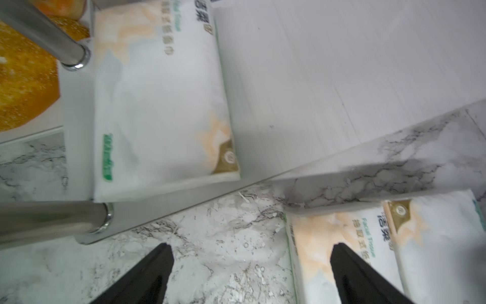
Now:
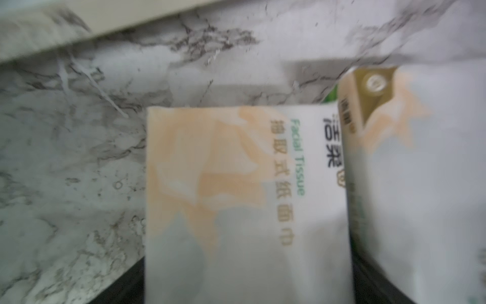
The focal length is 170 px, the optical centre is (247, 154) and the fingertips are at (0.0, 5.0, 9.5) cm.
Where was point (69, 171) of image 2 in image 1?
[217, 236]
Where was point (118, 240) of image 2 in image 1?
[247, 280]
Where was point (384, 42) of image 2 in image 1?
[403, 151]
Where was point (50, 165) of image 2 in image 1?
[207, 232]
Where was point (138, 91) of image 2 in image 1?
[254, 186]
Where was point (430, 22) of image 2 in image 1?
[433, 136]
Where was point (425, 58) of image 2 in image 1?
[431, 162]
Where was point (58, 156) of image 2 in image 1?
[211, 226]
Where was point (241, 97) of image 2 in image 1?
[315, 189]
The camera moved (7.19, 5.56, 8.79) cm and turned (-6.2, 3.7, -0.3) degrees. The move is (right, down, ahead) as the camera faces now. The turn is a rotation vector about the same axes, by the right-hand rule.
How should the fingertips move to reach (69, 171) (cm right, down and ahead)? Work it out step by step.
In image 1: (217, 236)
Lens distortion: small
Without the rotation = (217, 236) rotated by (6.2, -3.7, 0.3) degrees = (207, 215)
Disparity in x = 207 - 69 = 138 px
Pixels from centre = 207 - 247 = -40 px
Depth = (focal length * move right - pixels from centre * move ahead) / disparity = (170 * 7.19 - (-40) * 8.79) / 138 = (1222.3 - (-351.6)) / 138 = 1573.9 / 138 = 11.4 cm
Right of the camera = (x - centre x) * depth / focal length = (69 - 247) * 11.4 / 170 = -11.9 cm
Down from the camera = (y - centre y) * depth / focal length = (171 - 154) * 11.4 / 170 = 1.1 cm
From the fingertips = (right, down, depth) - fingertips = (-11.9, 1.1, 11.4) - (0.0, 5.0, 9.5) = (-11.9, -3.9, 1.9) cm
Between the fingers? no
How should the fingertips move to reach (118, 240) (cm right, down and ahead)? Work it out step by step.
In image 1: (247, 280)
Lens distortion: small
Without the rotation = (247, 280) rotated by (6.2, -3.7, 0.3) degrees = (236, 254)
Disparity in x = 236 - 118 = 118 px
Pixels from centre = 236 - 247 = -11 px
Depth = (focal length * move right - pixels from centre * move ahead) / disparity = (170 * 7.19 - (-11) * 8.79) / 118 = (1222.3 - (-96.69)) / 118 = 1318.99 / 118 = 11.2 cm
Right of the camera ~ -8.6 cm
Down from the camera ~ 5.3 cm
From the fingertips = (right, down, depth) - fingertips = (-8.6, 5.3, 11.2) - (0.0, 5.0, 9.5) = (-8.6, 0.3, 1.7) cm
Between the fingers? no
